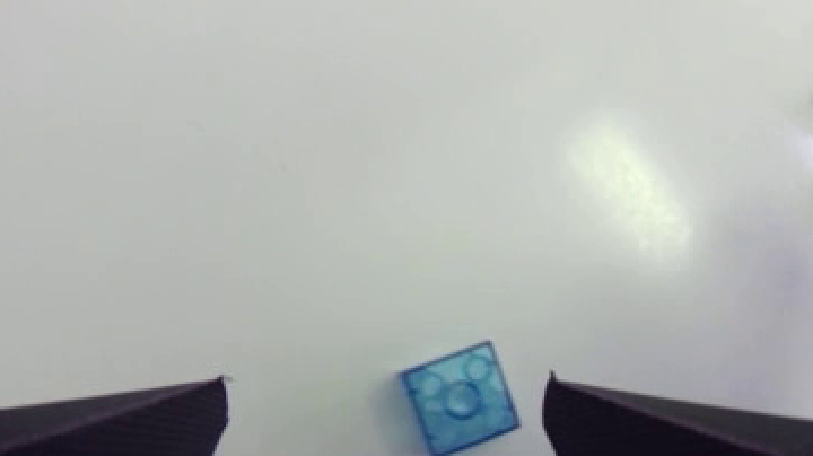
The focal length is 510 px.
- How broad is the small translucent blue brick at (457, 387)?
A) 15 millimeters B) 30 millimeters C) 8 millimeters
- B) 30 millimeters
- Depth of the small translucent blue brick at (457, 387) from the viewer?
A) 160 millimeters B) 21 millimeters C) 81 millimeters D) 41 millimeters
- A) 160 millimeters
